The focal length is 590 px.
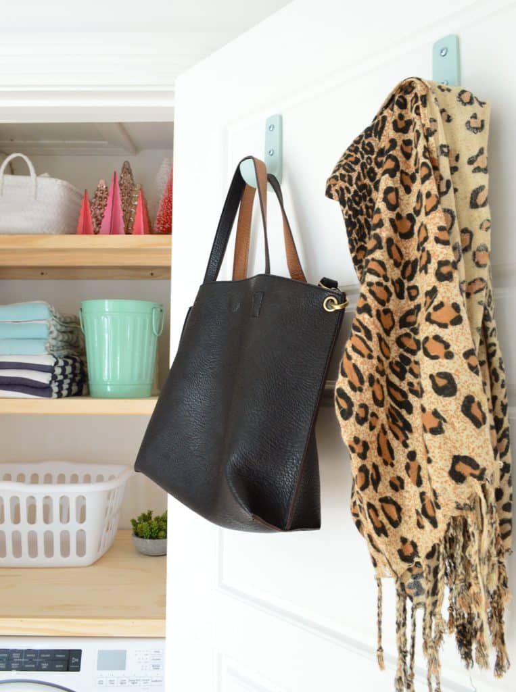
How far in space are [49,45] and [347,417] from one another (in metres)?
1.09

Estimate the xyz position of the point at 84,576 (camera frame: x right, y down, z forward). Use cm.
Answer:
(-46, 61, 157)

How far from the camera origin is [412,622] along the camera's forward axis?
0.58 meters

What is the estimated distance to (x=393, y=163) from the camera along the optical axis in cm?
62

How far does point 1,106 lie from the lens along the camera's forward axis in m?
1.31

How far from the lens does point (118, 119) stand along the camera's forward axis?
1351 millimetres

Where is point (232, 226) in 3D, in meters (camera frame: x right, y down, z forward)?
(-0.04, -0.19, 0.95)

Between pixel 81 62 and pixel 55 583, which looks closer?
pixel 81 62

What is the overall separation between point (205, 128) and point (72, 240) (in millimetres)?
595

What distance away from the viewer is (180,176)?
1092 mm

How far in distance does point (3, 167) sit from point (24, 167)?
0.47m

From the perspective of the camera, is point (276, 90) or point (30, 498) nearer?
point (276, 90)

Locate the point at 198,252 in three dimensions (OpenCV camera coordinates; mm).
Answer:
(-104, -164, 1040)

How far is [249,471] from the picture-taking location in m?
0.68

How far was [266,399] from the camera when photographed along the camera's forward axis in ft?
2.29

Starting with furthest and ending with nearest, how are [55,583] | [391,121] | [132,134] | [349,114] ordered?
1. [132,134]
2. [55,583]
3. [349,114]
4. [391,121]

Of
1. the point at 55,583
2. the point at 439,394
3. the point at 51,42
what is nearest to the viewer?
the point at 439,394

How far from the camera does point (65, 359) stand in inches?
61.2

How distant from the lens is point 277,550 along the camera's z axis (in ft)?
2.87

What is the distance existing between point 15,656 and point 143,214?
108 cm

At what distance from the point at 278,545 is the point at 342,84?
0.67 m

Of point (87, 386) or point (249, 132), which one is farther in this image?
point (87, 386)

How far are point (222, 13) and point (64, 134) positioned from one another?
825 millimetres
